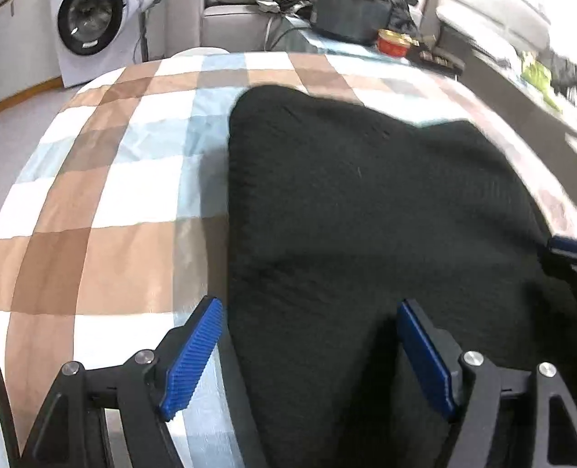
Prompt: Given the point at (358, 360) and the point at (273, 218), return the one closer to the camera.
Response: The point at (358, 360), it seems.

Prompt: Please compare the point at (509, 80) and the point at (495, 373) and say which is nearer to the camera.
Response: Pretty sure it's the point at (495, 373).

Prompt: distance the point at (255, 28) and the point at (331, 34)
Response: The distance is about 66.2 cm.

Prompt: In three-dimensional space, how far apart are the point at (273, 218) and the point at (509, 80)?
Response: Straight line: 96.8 cm.

